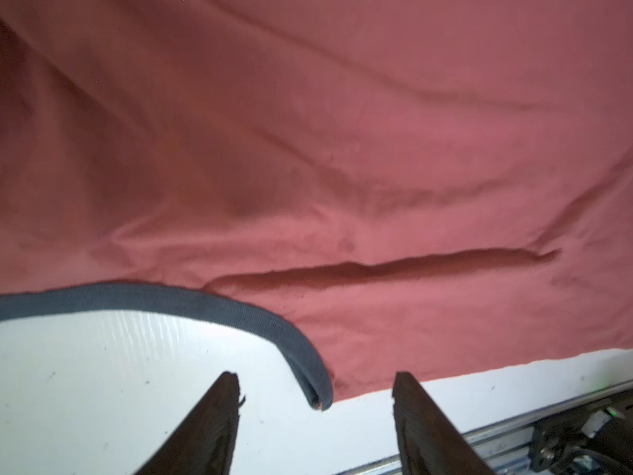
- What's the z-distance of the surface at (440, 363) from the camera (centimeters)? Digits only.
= 25.1
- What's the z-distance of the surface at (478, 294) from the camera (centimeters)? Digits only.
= 24.0
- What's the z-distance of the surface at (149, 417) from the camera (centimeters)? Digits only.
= 19.4
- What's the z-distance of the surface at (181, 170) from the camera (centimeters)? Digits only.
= 15.7
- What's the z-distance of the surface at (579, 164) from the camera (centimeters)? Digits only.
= 23.2
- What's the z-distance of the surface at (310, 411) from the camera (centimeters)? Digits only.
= 22.9
